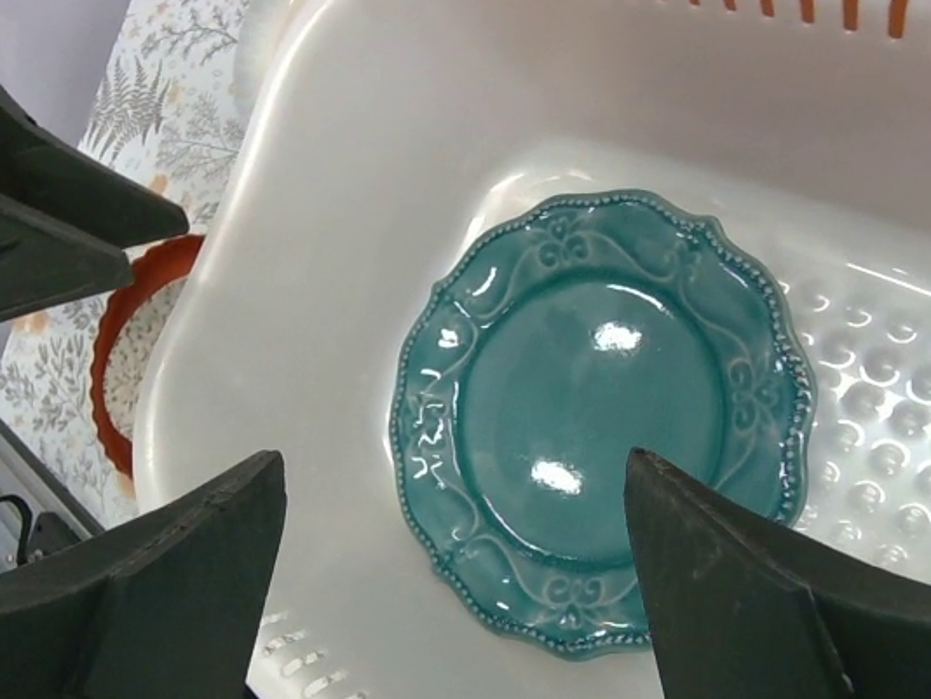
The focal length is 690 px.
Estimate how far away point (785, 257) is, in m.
0.309
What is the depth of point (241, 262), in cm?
31.1
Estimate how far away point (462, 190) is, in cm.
37.2
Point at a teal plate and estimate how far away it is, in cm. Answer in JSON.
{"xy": [602, 328], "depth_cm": 31.5}
